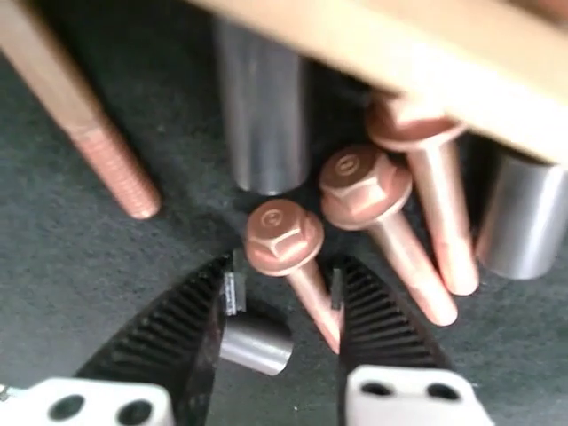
Checking point 436,359 against the short grey sleeve at 256,345, the one with less depth is point 436,359.
Checking point 410,279 against point 44,64, the one with less depth is point 44,64.
Checking point 209,106 against point 174,195, the one with less depth is point 209,106.
From the look of it, point 366,257 is 13.6 centimetres from the camera.
Point 318,186 appears at a camera distance of 12.0 centimetres.
distance from the short grey sleeve at 256,345 to point 44,64 is roughly 11.7 centimetres
